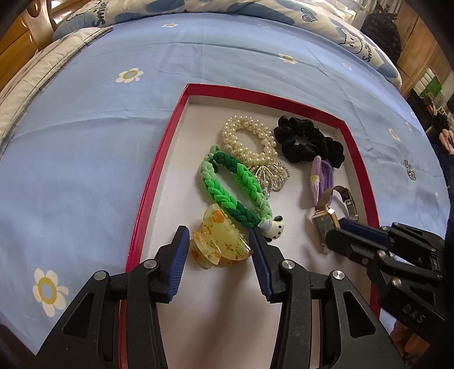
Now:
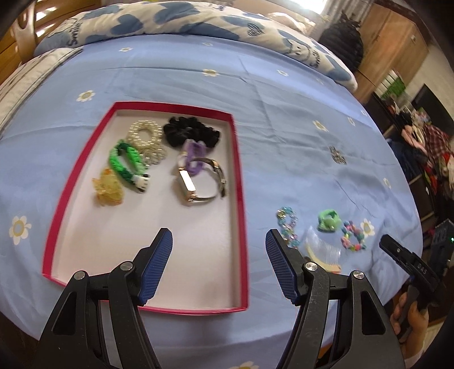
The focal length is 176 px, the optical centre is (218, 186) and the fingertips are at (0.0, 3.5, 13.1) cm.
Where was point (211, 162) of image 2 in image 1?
[344, 191]
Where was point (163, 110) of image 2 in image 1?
[261, 103]
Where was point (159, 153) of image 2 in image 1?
[280, 174]
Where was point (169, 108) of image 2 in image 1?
[268, 100]
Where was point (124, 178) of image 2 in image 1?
[242, 223]
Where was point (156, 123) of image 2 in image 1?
[260, 123]
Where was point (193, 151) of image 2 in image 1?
[324, 175]
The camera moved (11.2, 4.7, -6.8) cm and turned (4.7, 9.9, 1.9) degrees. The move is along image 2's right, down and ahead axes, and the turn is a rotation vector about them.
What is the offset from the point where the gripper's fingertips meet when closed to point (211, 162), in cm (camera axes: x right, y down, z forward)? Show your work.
In image 1: (344, 191)
Lens distortion: too large to triangulate
Depth ≈ 23.4 cm
Right of the camera = (x - centre x) * depth / focal length = (211 - 218) * 23.4 / 176 = -0.9 cm
Down from the camera = (y - centre y) * depth / focal length = (162 - 186) * 23.4 / 176 = -3.2 cm
Offset = (right, down, depth) - fingertips = (-0.9, -3.2, 23.4) - (0.0, 3.5, 13.1) = (-0.9, -6.7, 10.3) cm
Is that point where the fingertips would close? no
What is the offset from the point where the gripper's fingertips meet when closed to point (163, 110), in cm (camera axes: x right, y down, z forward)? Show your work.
In image 1: (261, 103)
Lens distortion: too large to triangulate
Depth ≈ 27.3 cm
Right of the camera ≈ -9.5 cm
Down from the camera ≈ -13.2 cm
Offset = (right, down, depth) - fingertips = (-9.5, -13.2, 27.3) - (0.0, 3.5, 13.1) = (-9.5, -16.7, 14.2) cm
Is that point where the fingertips would close? no
